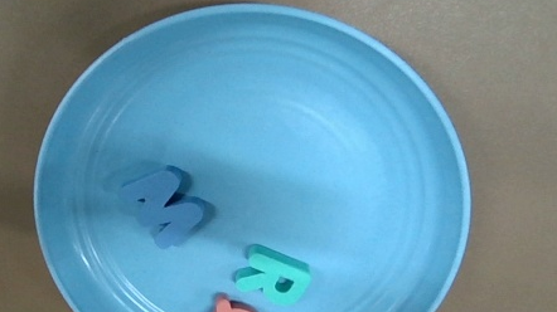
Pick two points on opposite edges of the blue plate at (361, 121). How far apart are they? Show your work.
Actual size ~ 19.2 cm
Edge pixels: (34, 200), (470, 200)
Size in the image = 470 - 34 = 436 px
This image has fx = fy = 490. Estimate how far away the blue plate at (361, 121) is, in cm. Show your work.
Distance = focal length * actual size / size in the image = 490 * 19.2 / 436 = 21.6 cm
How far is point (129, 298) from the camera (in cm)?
25.7
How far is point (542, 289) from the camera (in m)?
0.250
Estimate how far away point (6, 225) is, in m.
0.255
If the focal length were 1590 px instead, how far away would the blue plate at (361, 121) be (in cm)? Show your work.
Distance = focal length * actual size / size in the image = 1590 * 19.2 / 436 = 70.0 cm
